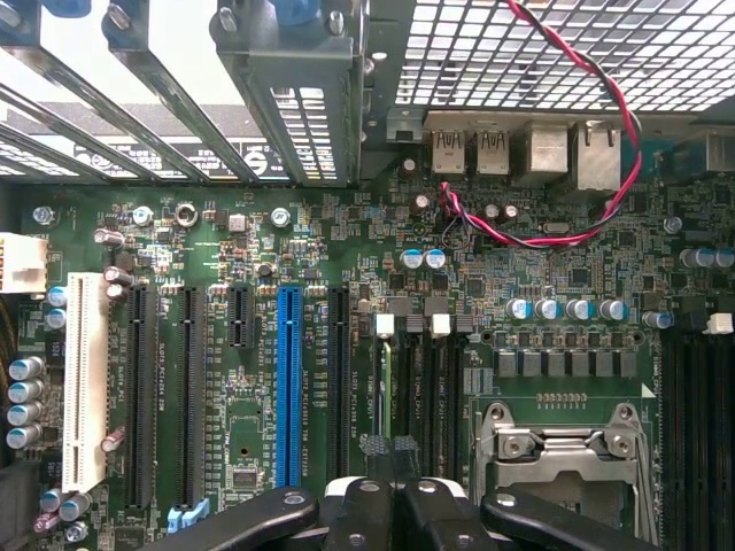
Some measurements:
(1) what's the real distance the point at x=695, y=119 to the point at x=633, y=381
A) 4.2 in
B) 0.9 in
C) 1.9 in
Solution: A) 4.2 in
(2) what's the real distance the point at x=609, y=184 to the point at x=679, y=56
A) 1.1 in
B) 2.0 in
C) 3.9 in
Solution: B) 2.0 in
(3) what's the real distance the point at x=289, y=301 to the point at x=167, y=479
A) 1.7 in
B) 7.5 in
C) 15.7 in
D) 3.6 in
Solution: D) 3.6 in
